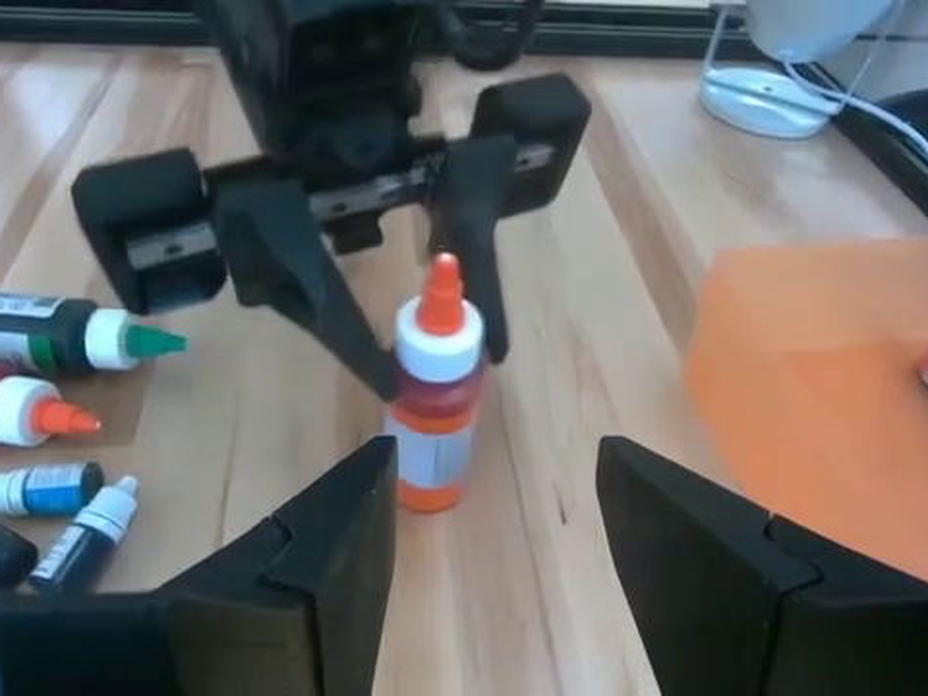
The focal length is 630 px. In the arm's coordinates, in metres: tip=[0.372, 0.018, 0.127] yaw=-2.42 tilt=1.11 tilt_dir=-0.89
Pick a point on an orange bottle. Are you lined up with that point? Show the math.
Orange bottle: pixel (437, 395)
Going straight down, the gripper lands at: (432, 691)
Error right in the picture ≈ -0.005 m
Error up in the picture ≈ 0.066 m
Picture right, in the arm's axes = (cos(yaw), sin(yaw)) = (cos(-2.42), sin(-2.42)) = (-0.751, -0.661)
Picture up, in the arm's axes = (-sin(yaw), cos(yaw)) = (0.661, -0.751)
Move = error right × picture right + error up × picture up = -0.005 × (-0.751, -0.661) + 0.066 × (0.661, -0.751) = (0.047, -0.046) m
Goal = tip + move = (0.372, 0.018) + (0.047, -0.046) = (0.419, -0.028) m
Distance to move = √(0.047² + (-0.046)²) = 0.066 m
Lined up (within 0.02 m)? 0.066 ≥ 0.02, so no
